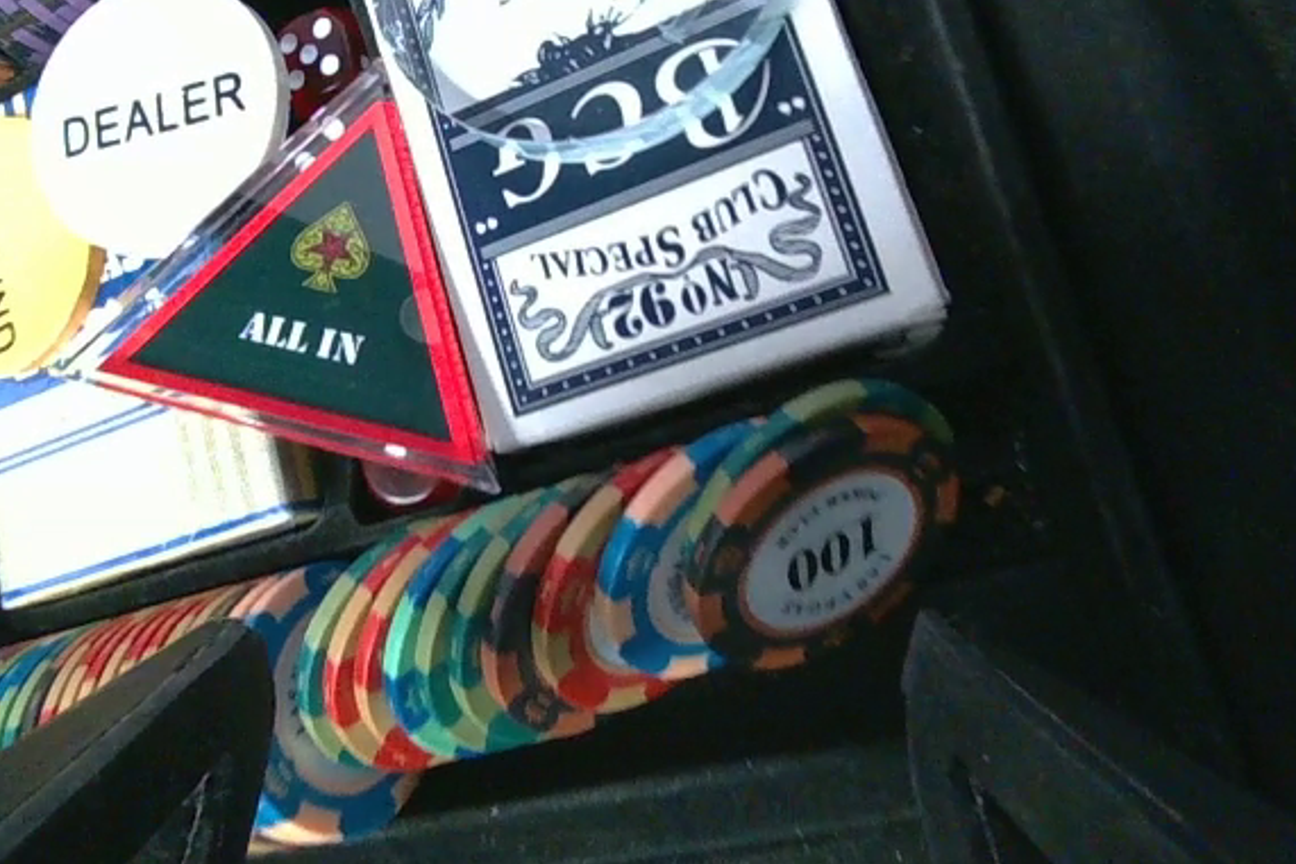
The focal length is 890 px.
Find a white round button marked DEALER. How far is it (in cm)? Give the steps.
Location: (160, 112)
Edges: (53, 206), (253, 11)
Size in pixels = √((253 - 53)² + (206 - 11)²) = 279 px
Actual size ≈ 4.7 cm
Distance from the camera = focal length · actual size / size in pixels = 890 · 4.7 / 279 = 15.0 cm
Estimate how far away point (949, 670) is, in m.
0.084
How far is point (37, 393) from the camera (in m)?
0.156
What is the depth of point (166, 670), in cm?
7.7
